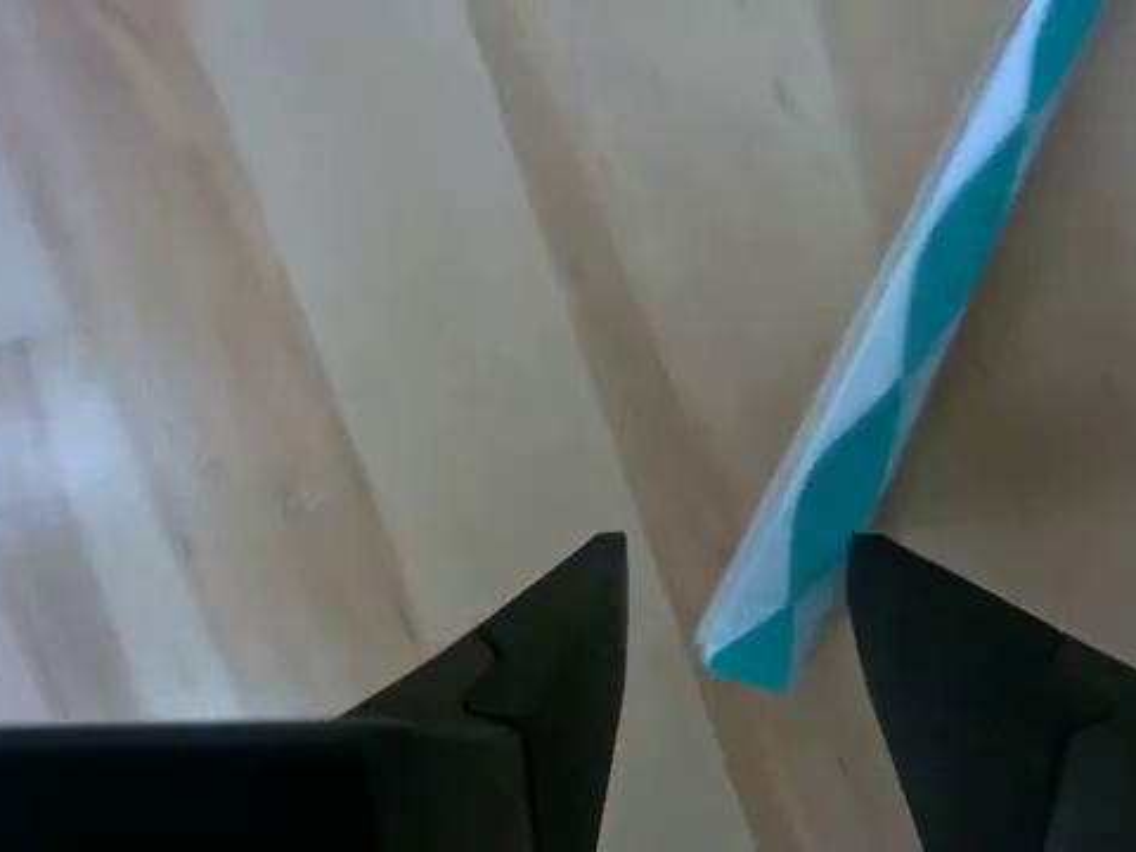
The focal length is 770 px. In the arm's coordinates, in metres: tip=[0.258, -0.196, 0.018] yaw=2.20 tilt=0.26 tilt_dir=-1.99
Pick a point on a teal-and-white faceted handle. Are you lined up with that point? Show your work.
Teal-and-white faceted handle: pixel (926, 308)
Where the gripper would land: (744, 557)
Gap right in the picture ≈ 0.024 m
Gap up in the picture ≈ 0.036 m
Picture right, in the arm's axes = (cos(yaw), sin(yaw)) = (cos(2.20), sin(2.20)) = (-0.589, 0.808)
Picture up, in the arm's axes = (-sin(yaw), cos(yaw)) = (-0.808, -0.589)
Move = gap right · picture right + gap up · picture up = 0.024 · (-0.589, 0.808) + 0.036 · (-0.808, -0.589) = (-0.043, -0.002) m
New position = tip + move = (0.258, -0.196) + (-0.043, -0.002) = (0.215, -0.198) m
Length of the move = √((-0.043)² + (-0.002)²) = 0.043 m
Lined up (within 0.02 m)? 0.043 ≥ 0.02, so no
